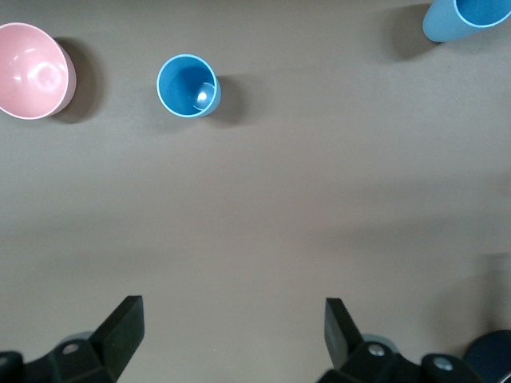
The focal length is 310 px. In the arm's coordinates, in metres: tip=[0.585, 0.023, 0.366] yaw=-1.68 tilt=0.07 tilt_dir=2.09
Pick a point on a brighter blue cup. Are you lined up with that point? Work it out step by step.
Brighter blue cup: at (187, 83)
Going straight down, the gripper lands at: (260, 194)
Error right in the image ≈ -0.110 m
Error up in the image ≈ 0.177 m
Image right, in the arm's axes = (cos(yaw), sin(yaw)) = (cos(-1.68), sin(-1.68)) = (-0.109, -0.994)
Image up, in the arm's axes = (-sin(yaw), cos(yaw)) = (0.994, -0.109)
Move = error right × image right + error up × image up = -0.110 × (-0.109, -0.994) + 0.177 × (0.994, -0.109) = (0.188, 0.090) m
New position = tip + move = (0.585, 0.023) + (0.188, 0.090) = (0.773, 0.113) m
Distance to move = √(0.188² + 0.090²) = 0.208 m
Lined up (within 0.02 m)? 0.208 ≥ 0.02, so no
